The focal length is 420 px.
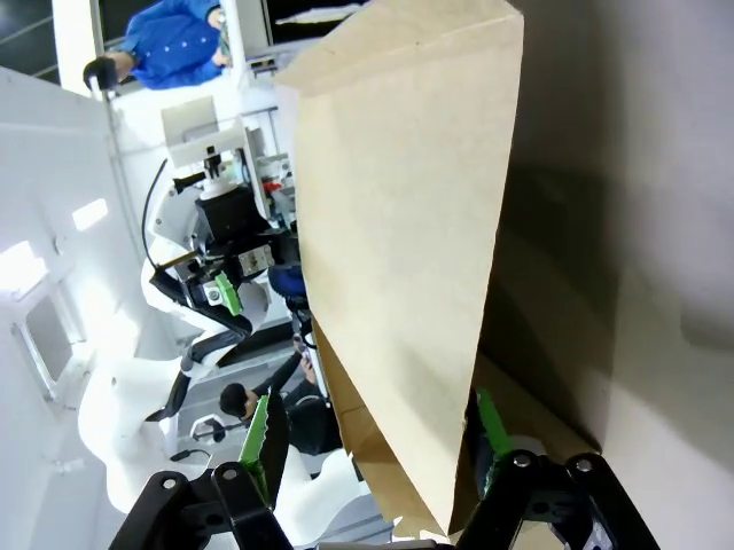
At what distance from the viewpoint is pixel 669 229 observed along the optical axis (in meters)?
0.112

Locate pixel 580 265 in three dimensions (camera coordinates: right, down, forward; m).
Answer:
(0.090, -0.008, 0.160)

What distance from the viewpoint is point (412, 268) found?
13.9 centimetres

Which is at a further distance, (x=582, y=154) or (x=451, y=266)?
(x=582, y=154)

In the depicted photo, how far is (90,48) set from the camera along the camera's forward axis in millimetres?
3908

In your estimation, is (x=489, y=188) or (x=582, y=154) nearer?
(x=489, y=188)

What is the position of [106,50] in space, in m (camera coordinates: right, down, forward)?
(-3.482, -3.121, 4.148)

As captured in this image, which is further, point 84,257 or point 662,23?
point 84,257

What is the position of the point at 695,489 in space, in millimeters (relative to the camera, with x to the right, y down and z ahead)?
(130, 81, 113)

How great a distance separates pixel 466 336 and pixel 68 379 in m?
3.241

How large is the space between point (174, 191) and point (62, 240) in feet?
11.291

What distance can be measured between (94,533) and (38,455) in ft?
2.265

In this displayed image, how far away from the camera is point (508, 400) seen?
21.1cm

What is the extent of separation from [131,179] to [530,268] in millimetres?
5997

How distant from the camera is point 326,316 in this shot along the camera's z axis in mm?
277

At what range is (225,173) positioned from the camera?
41.1cm

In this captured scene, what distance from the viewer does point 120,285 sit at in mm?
4108

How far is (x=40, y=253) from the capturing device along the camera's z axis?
2.449m

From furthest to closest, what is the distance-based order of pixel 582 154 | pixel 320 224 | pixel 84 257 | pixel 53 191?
pixel 84 257, pixel 53 191, pixel 320 224, pixel 582 154

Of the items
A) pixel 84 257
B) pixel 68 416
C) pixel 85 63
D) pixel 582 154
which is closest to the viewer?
pixel 582 154

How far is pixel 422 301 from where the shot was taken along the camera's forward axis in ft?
0.442

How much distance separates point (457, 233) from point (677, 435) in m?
0.121

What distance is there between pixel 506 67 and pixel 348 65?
0.108 m
